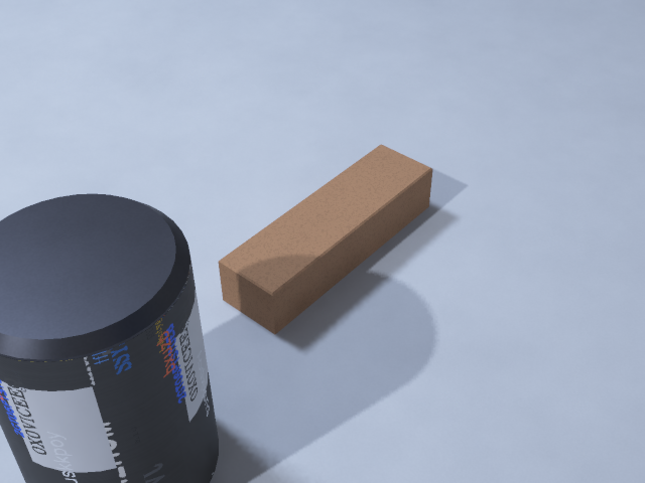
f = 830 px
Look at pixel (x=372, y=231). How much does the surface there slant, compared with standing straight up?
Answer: 0 degrees
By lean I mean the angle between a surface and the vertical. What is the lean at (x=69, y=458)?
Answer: 0 degrees
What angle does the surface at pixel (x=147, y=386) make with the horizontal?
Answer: 90 degrees
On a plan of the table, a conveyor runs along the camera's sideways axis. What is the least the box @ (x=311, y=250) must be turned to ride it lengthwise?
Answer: 49 degrees
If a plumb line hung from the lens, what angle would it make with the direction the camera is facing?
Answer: 48 degrees
